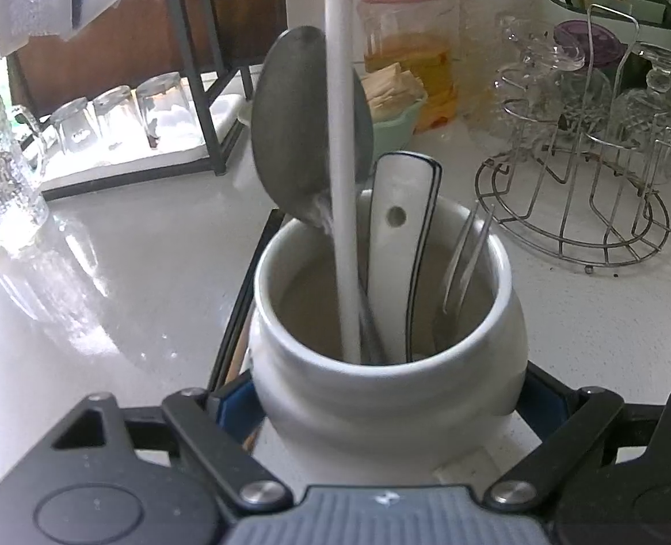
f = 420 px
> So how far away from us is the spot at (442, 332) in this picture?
0.130 m
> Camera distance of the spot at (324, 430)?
0.091 m
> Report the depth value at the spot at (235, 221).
0.348 m
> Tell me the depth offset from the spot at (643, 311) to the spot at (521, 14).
0.101 m
